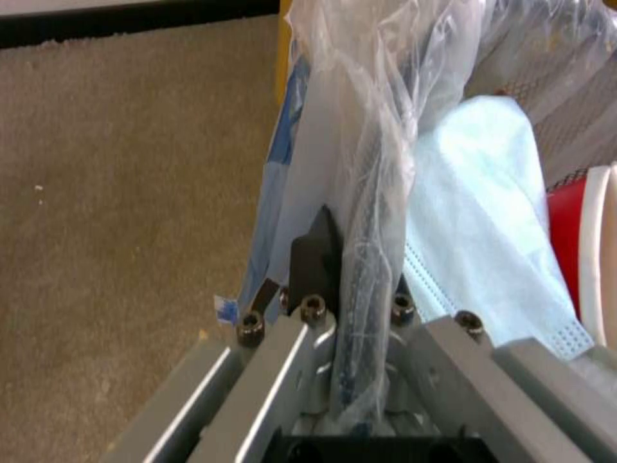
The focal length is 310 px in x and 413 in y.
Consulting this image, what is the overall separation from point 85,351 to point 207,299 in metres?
0.179

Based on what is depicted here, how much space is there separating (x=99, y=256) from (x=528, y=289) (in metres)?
0.594

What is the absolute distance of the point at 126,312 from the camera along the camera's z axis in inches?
19.29

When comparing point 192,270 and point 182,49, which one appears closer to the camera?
point 192,270

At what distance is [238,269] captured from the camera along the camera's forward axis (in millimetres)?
545

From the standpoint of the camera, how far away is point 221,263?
547mm

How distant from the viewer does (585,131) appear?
16.2 centimetres

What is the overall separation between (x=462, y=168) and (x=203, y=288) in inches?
18.69

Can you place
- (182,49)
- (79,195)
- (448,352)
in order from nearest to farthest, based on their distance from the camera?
(448,352)
(79,195)
(182,49)

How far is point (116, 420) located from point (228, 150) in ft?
1.329

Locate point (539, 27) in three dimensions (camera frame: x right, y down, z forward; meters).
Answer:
(0.103, -0.069, 0.141)

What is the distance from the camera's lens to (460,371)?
2.80 inches

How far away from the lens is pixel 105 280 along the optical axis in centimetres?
50.6

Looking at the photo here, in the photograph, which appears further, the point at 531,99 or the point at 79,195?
the point at 79,195

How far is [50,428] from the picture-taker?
0.414m

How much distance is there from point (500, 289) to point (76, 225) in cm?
63.7

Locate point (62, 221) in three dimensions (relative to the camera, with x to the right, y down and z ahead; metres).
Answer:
(-0.430, -0.015, 0.538)

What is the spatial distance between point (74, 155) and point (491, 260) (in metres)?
0.718

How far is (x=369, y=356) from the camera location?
0.293 ft

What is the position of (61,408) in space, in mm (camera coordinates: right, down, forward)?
(-342, 180, 426)

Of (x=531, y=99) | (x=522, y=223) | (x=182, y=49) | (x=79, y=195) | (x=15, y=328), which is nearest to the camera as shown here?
(x=522, y=223)

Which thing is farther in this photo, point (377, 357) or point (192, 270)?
point (192, 270)

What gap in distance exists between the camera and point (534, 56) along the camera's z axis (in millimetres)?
149
